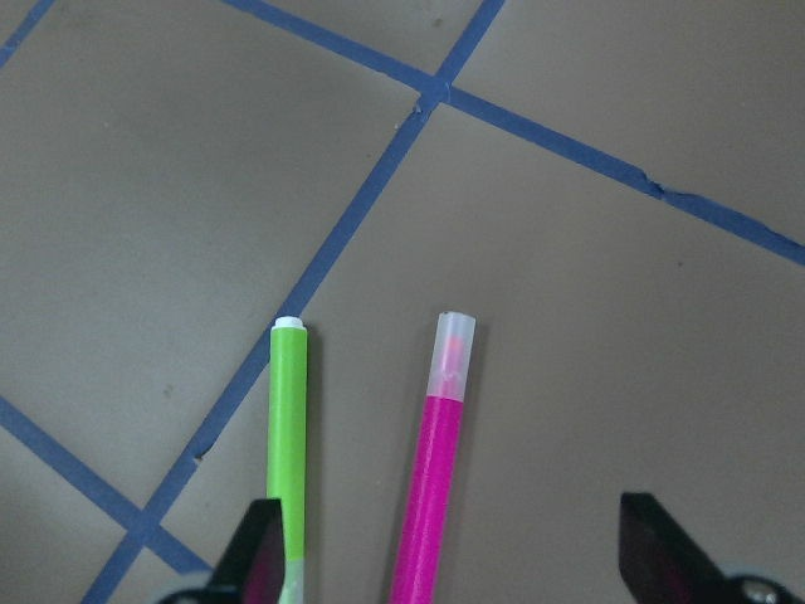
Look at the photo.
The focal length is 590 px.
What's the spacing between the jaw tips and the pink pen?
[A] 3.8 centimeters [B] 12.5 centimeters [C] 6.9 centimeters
[C]
